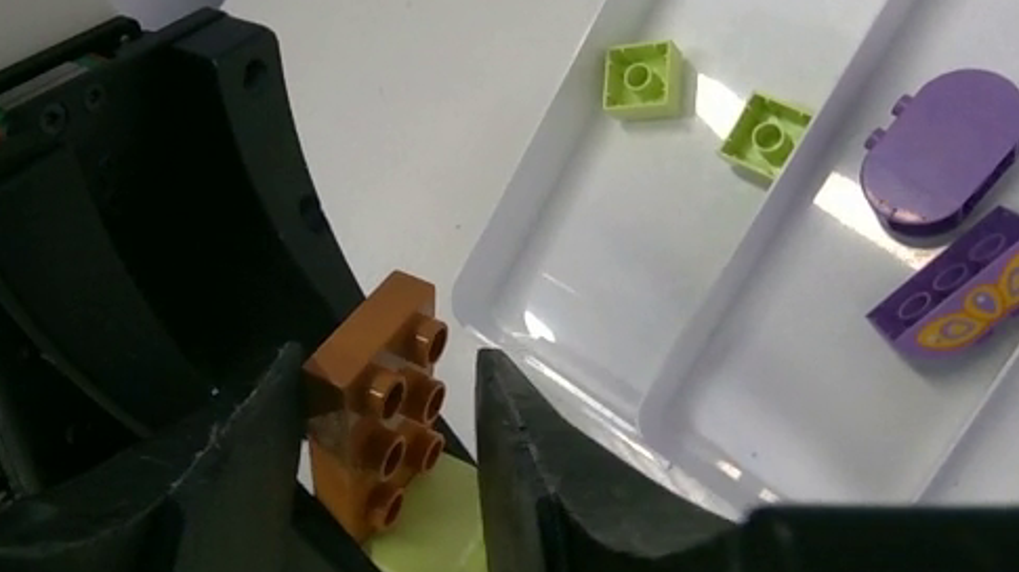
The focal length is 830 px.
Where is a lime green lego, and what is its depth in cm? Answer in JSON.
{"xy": [431, 556], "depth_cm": 16.7}
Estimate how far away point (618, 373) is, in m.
0.399
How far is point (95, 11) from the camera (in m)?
0.163
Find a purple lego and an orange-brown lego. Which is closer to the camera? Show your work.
Purple lego: pixel (986, 276), depth ≈ 28.9 cm
Orange-brown lego: pixel (375, 394), depth ≈ 14.2 cm
Comparison: 14.2 < 28.9
Closer to the camera: orange-brown lego
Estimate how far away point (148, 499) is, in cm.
8.0
